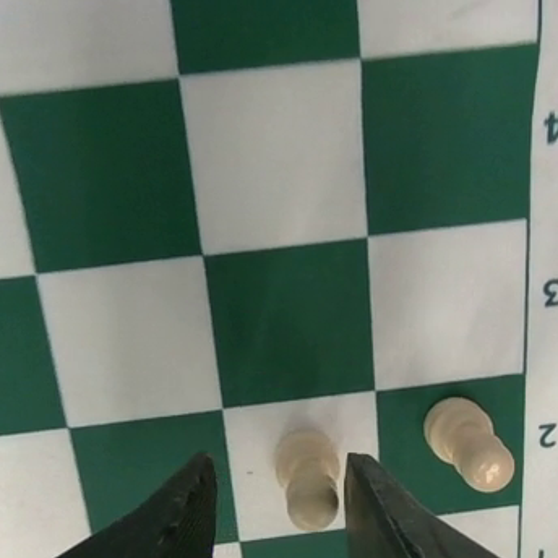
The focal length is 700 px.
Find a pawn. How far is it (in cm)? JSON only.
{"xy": [458, 427], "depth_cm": 16.4}
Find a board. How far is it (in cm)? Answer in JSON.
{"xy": [23, 252], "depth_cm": 15.2}
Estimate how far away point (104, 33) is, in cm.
13.9
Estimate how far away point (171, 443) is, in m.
0.170
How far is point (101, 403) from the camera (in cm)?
16.5
